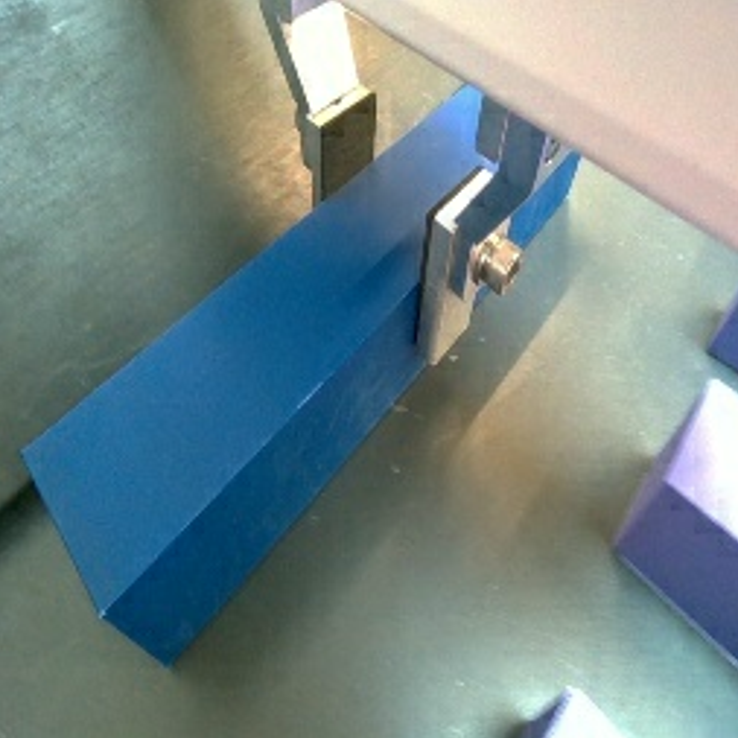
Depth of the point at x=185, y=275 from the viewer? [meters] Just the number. 0.154
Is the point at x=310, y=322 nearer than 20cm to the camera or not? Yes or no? Yes.
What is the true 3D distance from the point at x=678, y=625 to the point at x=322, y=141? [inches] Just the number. 5.6
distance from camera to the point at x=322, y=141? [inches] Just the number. 5.7
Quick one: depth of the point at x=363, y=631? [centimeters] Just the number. 11.6
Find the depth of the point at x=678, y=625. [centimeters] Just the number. 11.7
